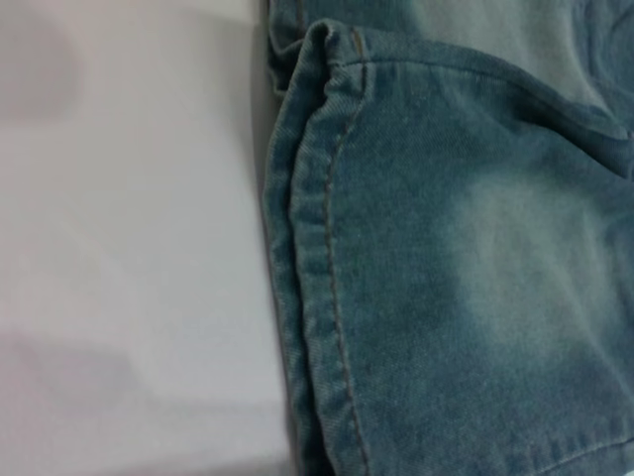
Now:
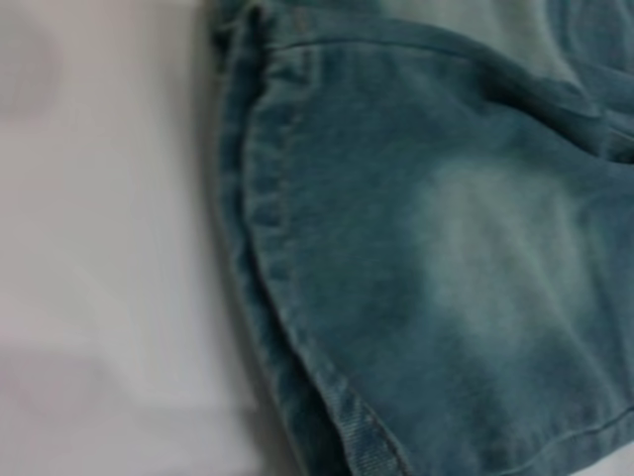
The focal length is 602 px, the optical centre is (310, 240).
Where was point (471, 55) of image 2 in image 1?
[507, 76]
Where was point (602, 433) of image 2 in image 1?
[628, 447]
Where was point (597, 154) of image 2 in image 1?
[624, 175]
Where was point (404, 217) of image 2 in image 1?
[441, 226]
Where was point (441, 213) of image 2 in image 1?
[475, 224]
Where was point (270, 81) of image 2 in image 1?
[330, 94]
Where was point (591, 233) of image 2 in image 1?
[618, 252]
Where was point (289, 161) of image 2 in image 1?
[340, 167]
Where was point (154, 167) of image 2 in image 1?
[220, 168]
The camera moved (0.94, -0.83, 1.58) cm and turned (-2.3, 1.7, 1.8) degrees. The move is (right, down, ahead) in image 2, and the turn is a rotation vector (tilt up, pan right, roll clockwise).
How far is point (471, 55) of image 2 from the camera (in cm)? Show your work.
Match in image 1: (507, 76)
Lens distortion: small
Corrected for the turn = (507, 76) rotated by (2.3, -1.7, -1.8) degrees = (484, 45)
Parallax in x = 484 - 471 = 13 px
Pixels from centre = 484 - 310 = 174 px
Depth = (focal length * move right - pixels from centre * move ahead) / parallax = (602 * 0.94 - 174 * 1.58) / 13 = (565.88 - 274.92) / 13 = 290.96 / 13 = 22.4 cm
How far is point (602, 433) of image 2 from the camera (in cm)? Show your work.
Match in image 1: (628, 447)
Lens distortion: small
Corrected for the turn = (628, 447) rotated by (2.3, -1.7, -1.8) degrees = (608, 408)
Parallax in y = 408 - 433 = -25 px
Pixels from centre = 408 - 240 = 168 px
Depth = (focal length * move down - pixels from centre * move ahead) / parallax = (602 * (-0.83) - 168 * 1.58) / (-25) = (-499.66 - 265.44) / (-25) = -765.1 / (-25) = 30.6 cm
